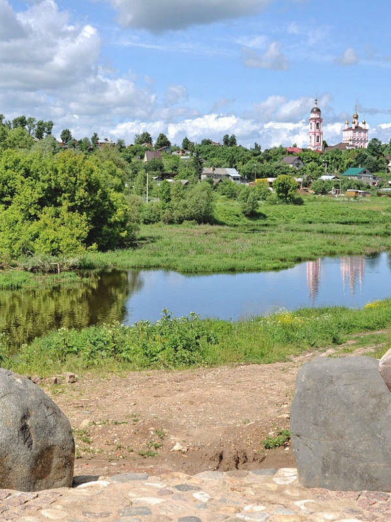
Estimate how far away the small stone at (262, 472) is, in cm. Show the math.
Edge pixels: (251, 472), (276, 472)
Actual size ≈ 31.1 cm
Size in the image = 276 − 251 = 25 px
Focal length ≈ 580 px
Depth = focal length × actual size / size in the image = 580 × 31.1 / 25 = 721.5 cm
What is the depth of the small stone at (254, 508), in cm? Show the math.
Edge pixels: (243, 508), (265, 508)
Actual size ≈ 21.2 cm
Size in the image = 265 − 243 = 22 px
Depth = focal length × actual size / size in the image = 580 × 21.2 / 22 = 558.9 cm
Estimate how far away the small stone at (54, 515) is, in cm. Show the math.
Edge pixels: (40, 511), (68, 514)
Actual size ≈ 25.5 cm
Size in the image = √((68 − 40)² + (514 − 511)²) = 28 px
Depth = focal length × actual size / size in the image = 580 × 25.5 / 28 = 528.2 cm
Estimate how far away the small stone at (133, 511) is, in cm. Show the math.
Edge pixels: (117, 512), (151, 510)
Actual size ≈ 31.3 cm
Size in the image = √((151 − 117)² + (512 − 510)²) = 34 px
Depth = focal length × actual size / size in the image = 580 × 31.3 / 34 = 533.9 cm
